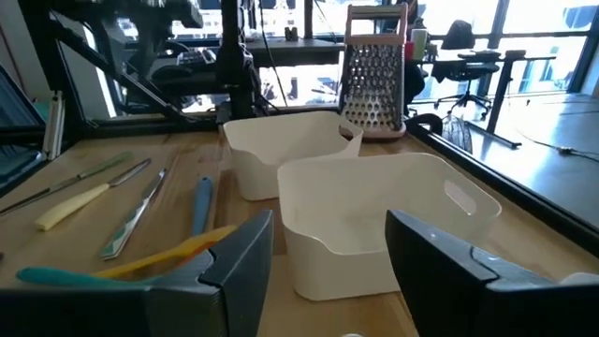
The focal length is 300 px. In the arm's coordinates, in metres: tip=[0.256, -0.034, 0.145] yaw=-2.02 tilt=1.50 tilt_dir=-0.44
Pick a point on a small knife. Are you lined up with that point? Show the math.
Small knife: pixel (113, 248)
Going straight down, the gripper lands: below the image
Offset right in the image ≈ -0.227 m
Offset up in the image ≈ 0.171 m
Image right, in the arm's axes = (cos(yaw), sin(yaw)) = (cos(-2.02), sin(-2.02)) = (-0.434, -0.901)
Image up, in the arm's axes = (-sin(yaw), cos(yaw)) = (0.901, -0.434)
Move = offset right * image right + offset up * image up = -0.227 * (-0.434, -0.901) + 0.171 * (0.901, -0.434) = (0.253, 0.130) m
Goal = tip + move = (0.256, -0.034) + (0.253, 0.130) = (0.509, 0.096) m
Length of the move = sqrt(0.253^2 + 0.130^2) = 0.284 m
Lined up (within 0.02 m)? 0.284 >= 0.02, so no
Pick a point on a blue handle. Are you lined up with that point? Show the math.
Blue handle: pixel (204, 183)
Going straight down, the gripper lands: below the image
Offset right in the image ≈ -0.168 m
Offset up in the image ≈ 0.312 m
Image right, in the arm's axes = (cos(yaw), sin(yaw)) = (cos(-2.02), sin(-2.02)) = (-0.434, -0.901)
Image up, in the arm's axes = (-sin(yaw), cos(yaw)) = (0.901, -0.434)
Move = offset right * image right + offset up * image up = -0.168 * (-0.434, -0.901) + 0.312 * (0.901, -0.434) = (0.354, 0.016) m
Goal = tip + move = (0.256, -0.034) + (0.354, 0.016) = (0.610, -0.018) m
Length of the move = sqrt(0.354^2 + 0.016^2) = 0.354 m
Lined up (within 0.02 m)? 0.354 >= 0.02, so no
